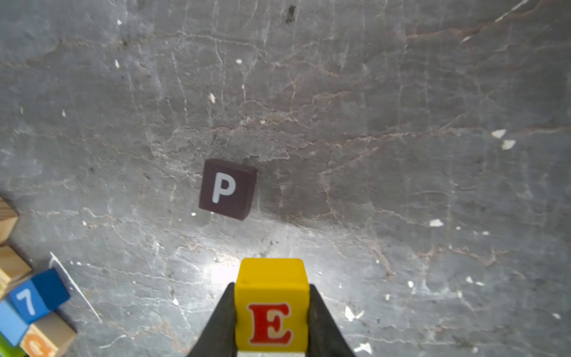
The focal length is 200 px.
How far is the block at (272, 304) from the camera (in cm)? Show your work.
Real span ≈ 2.8 cm
Edge pixels: (235, 304), (308, 305)
Span in pixels = √((308 − 235)² + (305 − 304)²) = 73 px
Depth = focal length × real span / span in pixels = 200 × 2.8 / 73 = 7.7 cm
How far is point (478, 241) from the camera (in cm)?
11.5
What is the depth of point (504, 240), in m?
0.112
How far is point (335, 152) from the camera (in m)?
0.121
